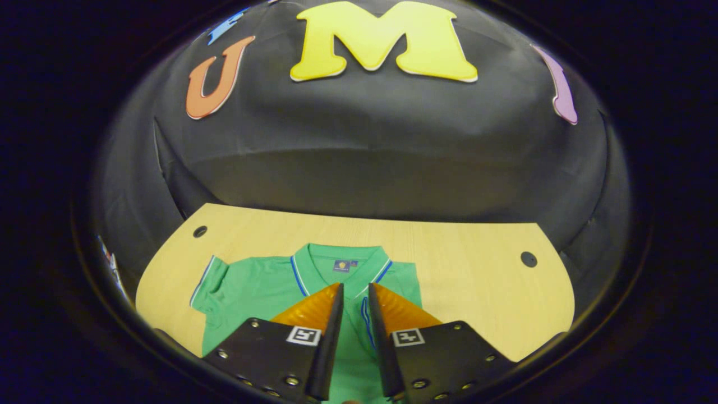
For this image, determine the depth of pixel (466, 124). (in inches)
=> 9.4 in.
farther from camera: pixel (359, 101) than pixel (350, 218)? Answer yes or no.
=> No.
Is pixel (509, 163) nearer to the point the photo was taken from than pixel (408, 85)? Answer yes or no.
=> No.
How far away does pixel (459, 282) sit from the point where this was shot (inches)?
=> 9.8 in.
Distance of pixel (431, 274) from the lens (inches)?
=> 10.6 in.
